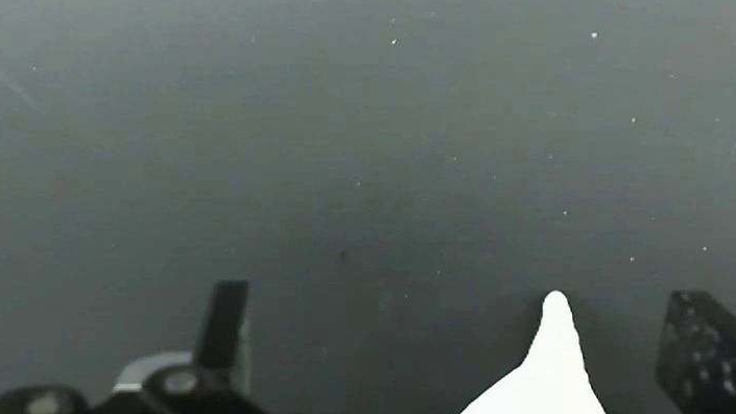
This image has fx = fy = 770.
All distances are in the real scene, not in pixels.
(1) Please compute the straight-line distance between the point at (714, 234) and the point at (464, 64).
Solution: Looks like 198mm.
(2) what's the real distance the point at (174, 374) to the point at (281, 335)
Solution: Around 437mm.
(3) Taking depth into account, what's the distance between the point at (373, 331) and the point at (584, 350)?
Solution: That's roughly 146mm.
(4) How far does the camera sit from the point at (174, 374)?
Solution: Roughly 113mm.
